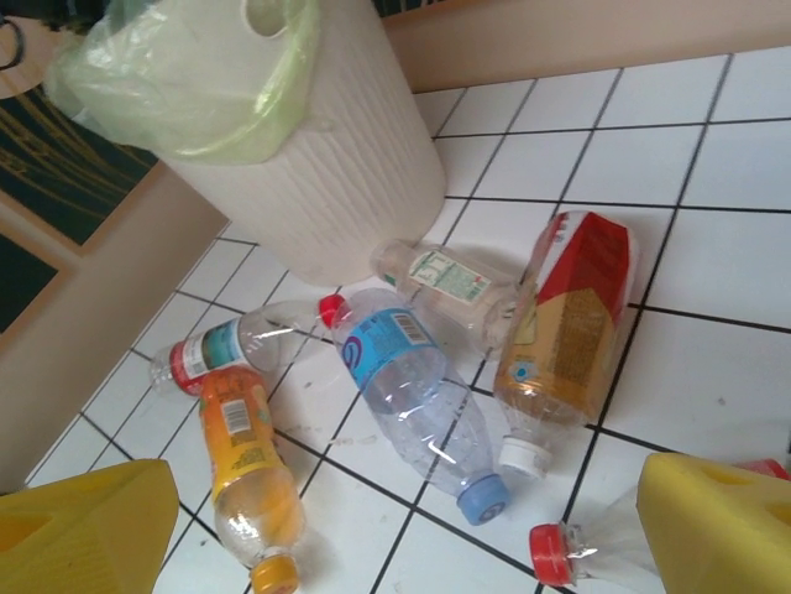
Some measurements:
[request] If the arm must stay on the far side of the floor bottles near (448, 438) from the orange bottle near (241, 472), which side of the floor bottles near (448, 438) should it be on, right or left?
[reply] right
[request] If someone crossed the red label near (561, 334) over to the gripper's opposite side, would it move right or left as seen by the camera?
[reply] left
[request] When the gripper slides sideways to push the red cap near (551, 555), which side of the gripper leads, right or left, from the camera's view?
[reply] right
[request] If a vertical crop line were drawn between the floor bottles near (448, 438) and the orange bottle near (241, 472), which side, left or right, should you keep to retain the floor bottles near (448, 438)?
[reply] right
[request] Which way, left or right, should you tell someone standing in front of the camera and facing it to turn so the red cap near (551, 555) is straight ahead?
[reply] left
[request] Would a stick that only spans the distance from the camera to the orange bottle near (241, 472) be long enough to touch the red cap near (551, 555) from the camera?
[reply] yes
